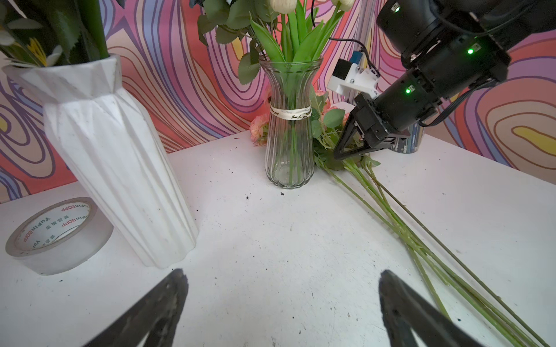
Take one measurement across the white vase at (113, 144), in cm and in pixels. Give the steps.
Actual size ≈ 22.9 cm
Edges: (62, 66), (185, 254)
Size in the image = √((185 − 62)² + (254 − 66)²) = 225 px
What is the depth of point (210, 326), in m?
0.221
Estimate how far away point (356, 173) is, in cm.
38.9
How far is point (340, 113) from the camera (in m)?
0.372
